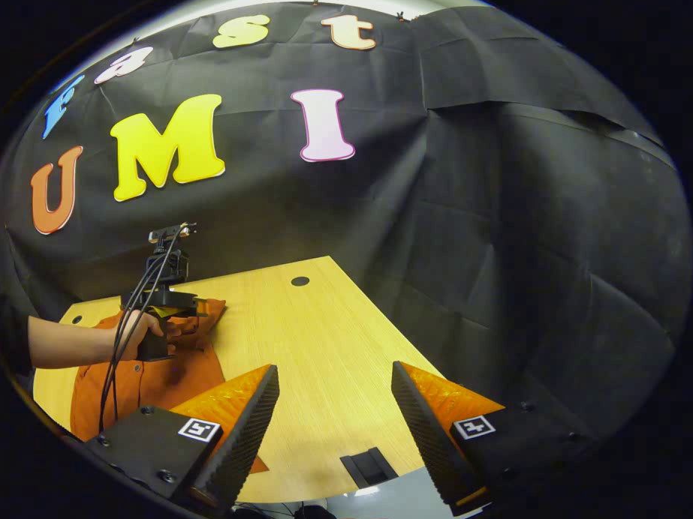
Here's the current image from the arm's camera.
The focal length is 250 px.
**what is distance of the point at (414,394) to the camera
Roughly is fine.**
10 cm.

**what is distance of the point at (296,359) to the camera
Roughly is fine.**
42 cm.

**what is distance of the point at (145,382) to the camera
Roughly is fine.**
29 cm.

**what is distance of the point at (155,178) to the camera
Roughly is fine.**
49 cm.

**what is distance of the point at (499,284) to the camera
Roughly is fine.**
63 cm.

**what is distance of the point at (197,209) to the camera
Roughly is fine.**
59 cm.

